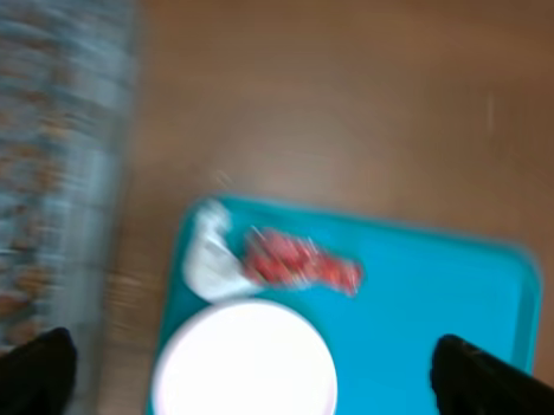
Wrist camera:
> How far back from the lens is the teal tray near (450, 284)?
445 mm
> How much do the fingers need to go left or right to get in line with the teal tray?
right by 227 mm
